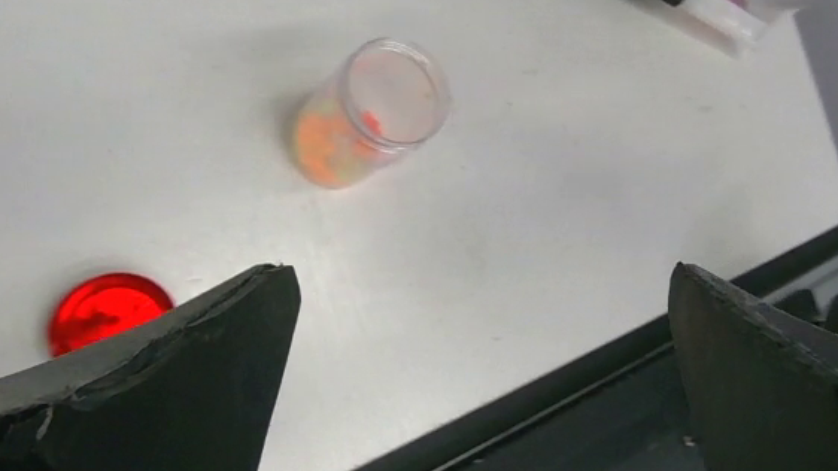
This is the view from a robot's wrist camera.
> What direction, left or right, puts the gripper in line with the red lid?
left
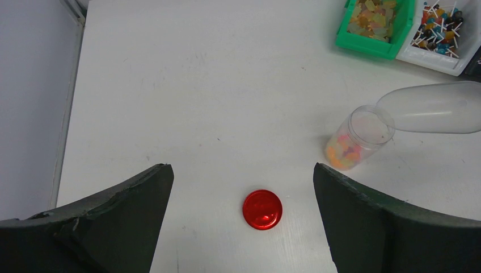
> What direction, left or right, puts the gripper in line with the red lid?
right
